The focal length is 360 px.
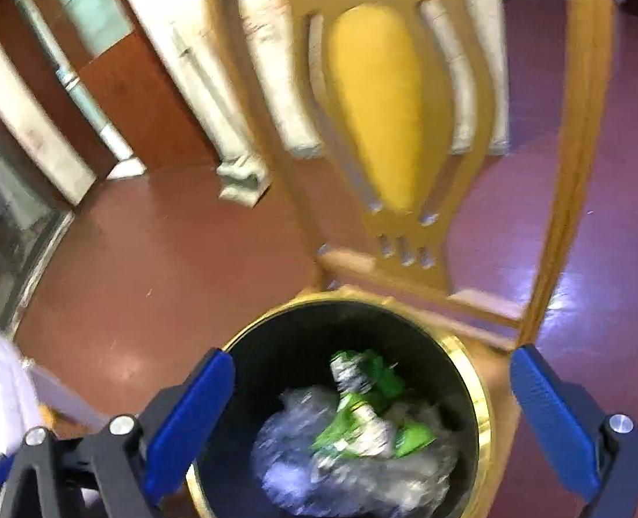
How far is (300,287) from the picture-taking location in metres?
1.168

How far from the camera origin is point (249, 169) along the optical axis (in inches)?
60.81

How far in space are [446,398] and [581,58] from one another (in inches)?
11.82

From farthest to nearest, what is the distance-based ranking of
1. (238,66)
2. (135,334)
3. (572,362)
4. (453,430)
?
(135,334), (572,362), (238,66), (453,430)

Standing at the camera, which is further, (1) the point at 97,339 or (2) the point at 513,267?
(1) the point at 97,339

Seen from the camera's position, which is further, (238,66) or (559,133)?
(559,133)

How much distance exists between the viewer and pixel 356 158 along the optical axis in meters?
0.379

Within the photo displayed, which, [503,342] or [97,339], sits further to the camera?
[97,339]

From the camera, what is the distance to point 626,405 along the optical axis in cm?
57.2

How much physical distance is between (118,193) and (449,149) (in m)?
2.514

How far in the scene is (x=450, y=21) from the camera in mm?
206

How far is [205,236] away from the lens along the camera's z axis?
1.518 metres

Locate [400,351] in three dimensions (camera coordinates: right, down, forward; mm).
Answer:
(73, 86, 312)

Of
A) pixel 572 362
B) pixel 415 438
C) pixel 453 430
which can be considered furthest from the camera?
pixel 572 362

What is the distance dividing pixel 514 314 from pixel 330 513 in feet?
1.087

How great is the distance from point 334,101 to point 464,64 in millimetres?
145

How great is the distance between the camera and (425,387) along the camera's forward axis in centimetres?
32.5

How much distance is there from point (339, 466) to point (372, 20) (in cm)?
40.9

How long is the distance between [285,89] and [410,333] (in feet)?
4.099

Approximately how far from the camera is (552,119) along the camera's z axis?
1.159 meters

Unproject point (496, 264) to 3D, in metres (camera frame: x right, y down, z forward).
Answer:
(0.512, 0.019, 0.943)

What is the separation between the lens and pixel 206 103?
1454 mm

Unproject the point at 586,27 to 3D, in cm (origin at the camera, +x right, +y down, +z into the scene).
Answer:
(15.7, -14.4, 13.5)
